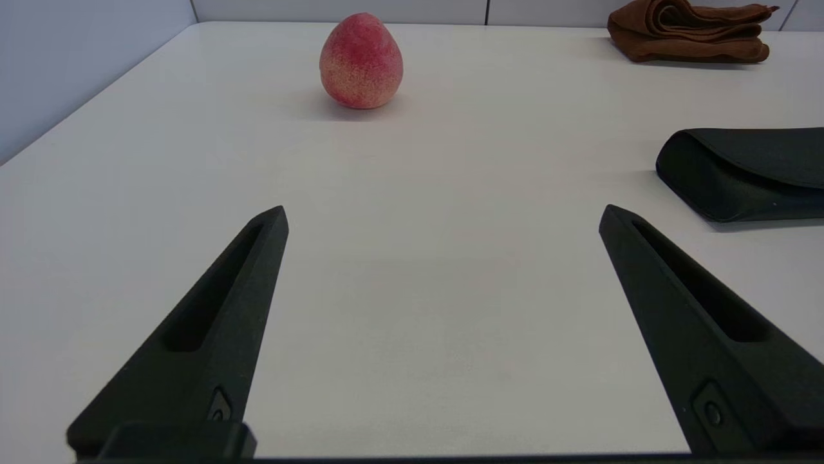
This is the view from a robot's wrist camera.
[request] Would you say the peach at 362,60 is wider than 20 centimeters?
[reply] no
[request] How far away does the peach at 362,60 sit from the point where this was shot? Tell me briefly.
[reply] The distance from the camera to the peach at 362,60 is 343 millimeters.
